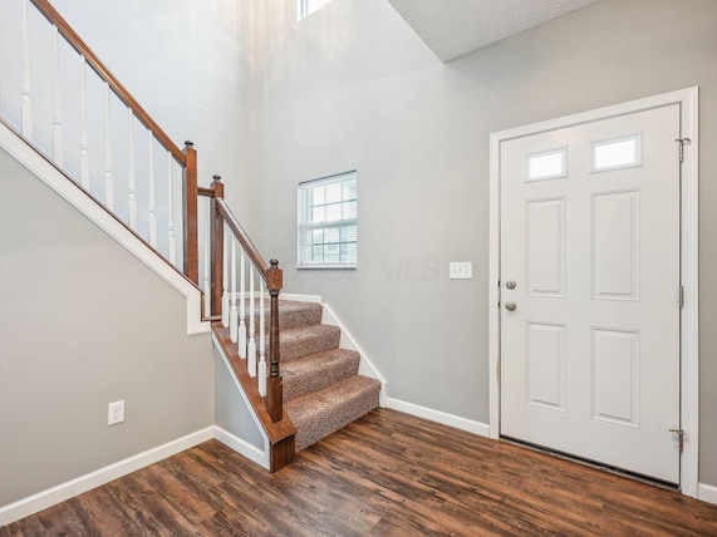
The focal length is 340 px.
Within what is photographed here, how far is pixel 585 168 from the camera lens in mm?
2013

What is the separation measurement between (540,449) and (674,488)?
0.63m

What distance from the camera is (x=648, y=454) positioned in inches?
72.9

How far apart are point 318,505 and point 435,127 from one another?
8.26ft

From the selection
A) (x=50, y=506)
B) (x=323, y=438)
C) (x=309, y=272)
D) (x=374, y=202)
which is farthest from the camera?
(x=309, y=272)

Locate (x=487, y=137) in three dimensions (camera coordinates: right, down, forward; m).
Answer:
(0.88, -0.89, 2.34)

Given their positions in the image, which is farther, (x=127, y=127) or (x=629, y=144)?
(x=127, y=127)

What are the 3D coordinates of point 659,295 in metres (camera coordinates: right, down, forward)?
(1.60, 0.14, 1.82)

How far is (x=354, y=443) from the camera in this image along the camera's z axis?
228cm

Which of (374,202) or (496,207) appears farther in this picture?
(374,202)

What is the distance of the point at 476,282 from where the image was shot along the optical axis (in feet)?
7.95

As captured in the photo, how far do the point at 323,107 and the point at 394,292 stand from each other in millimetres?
1932

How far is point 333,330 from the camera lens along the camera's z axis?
10.3ft

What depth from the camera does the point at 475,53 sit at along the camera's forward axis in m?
2.39

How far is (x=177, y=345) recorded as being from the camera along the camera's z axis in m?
2.20

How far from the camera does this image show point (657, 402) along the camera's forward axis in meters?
1.83

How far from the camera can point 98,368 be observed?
6.16ft

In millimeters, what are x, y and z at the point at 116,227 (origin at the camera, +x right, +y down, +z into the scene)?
(-1358, -229, 1937)

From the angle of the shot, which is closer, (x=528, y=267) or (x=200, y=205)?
(x=528, y=267)

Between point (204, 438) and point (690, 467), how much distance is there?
2784 millimetres

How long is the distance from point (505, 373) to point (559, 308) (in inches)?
21.9

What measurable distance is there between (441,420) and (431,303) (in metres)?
0.88

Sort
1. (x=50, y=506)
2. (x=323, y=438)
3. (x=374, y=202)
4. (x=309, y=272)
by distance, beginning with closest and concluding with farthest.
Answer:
(x=50, y=506), (x=323, y=438), (x=374, y=202), (x=309, y=272)
